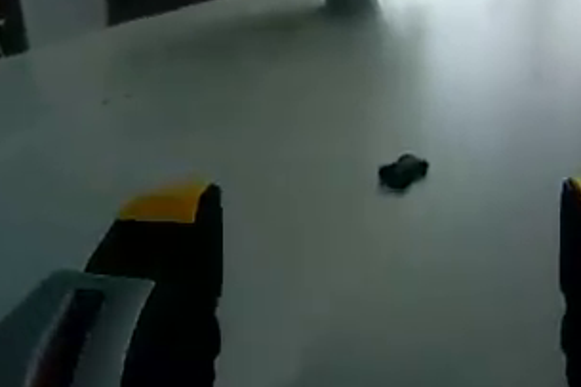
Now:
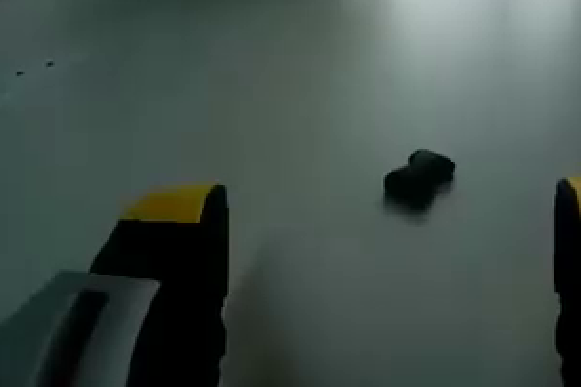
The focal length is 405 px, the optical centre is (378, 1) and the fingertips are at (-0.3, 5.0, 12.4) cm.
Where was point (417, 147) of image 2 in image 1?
[406, 153]
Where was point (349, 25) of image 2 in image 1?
[385, 71]
